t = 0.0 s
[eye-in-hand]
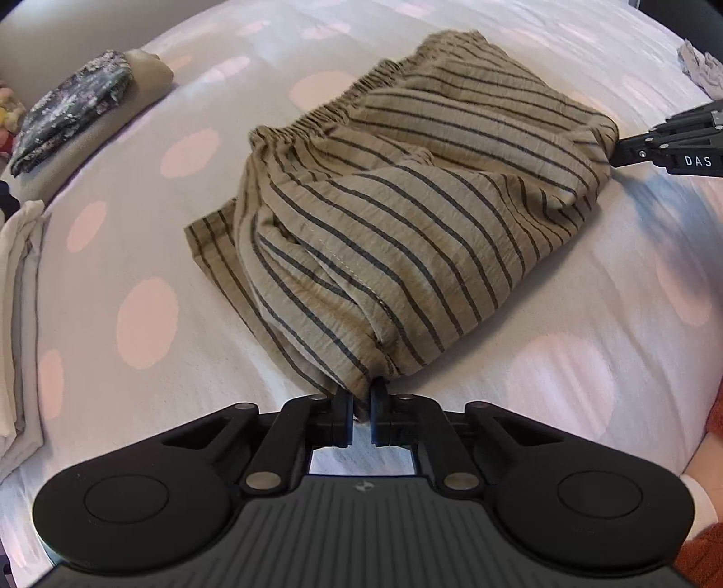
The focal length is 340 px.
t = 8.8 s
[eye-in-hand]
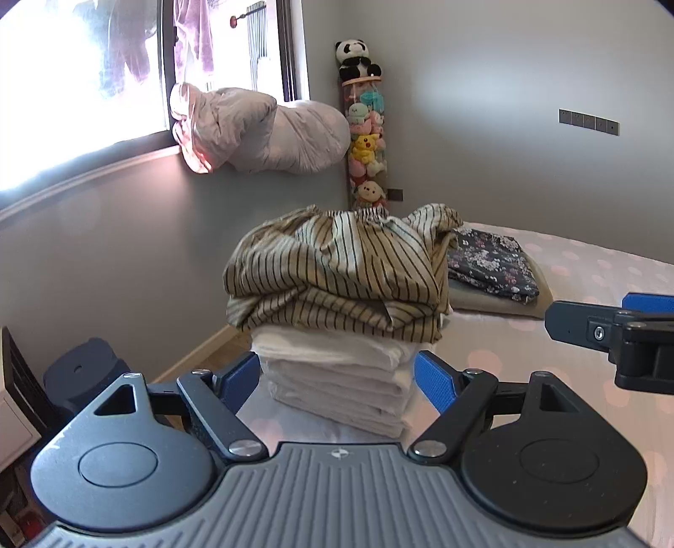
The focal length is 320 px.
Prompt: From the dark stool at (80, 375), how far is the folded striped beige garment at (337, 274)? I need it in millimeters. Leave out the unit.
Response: 749

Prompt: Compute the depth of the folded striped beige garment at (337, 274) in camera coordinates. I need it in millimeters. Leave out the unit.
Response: 354

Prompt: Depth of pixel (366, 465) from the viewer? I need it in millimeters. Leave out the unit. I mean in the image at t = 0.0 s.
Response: 160

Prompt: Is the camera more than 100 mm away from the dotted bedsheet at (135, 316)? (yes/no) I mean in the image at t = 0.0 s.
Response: yes

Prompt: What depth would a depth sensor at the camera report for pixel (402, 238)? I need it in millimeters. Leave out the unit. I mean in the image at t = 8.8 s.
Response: 385

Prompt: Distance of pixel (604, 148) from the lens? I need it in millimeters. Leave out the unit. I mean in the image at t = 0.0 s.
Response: 173

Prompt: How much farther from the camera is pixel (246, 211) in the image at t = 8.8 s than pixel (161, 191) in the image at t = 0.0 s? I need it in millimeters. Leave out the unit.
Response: 1114

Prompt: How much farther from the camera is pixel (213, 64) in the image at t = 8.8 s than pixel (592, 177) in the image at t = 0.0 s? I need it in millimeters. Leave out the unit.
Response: 1486

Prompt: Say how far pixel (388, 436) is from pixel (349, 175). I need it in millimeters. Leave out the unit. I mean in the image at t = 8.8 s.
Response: 1903

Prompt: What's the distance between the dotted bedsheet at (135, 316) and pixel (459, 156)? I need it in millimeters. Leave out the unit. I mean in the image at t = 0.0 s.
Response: 254

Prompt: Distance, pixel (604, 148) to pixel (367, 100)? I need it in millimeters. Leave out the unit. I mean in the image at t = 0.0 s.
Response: 170

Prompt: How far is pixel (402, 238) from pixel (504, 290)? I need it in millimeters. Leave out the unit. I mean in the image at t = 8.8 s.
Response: 372

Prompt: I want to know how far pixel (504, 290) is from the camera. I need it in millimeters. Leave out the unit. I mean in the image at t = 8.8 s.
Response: 616

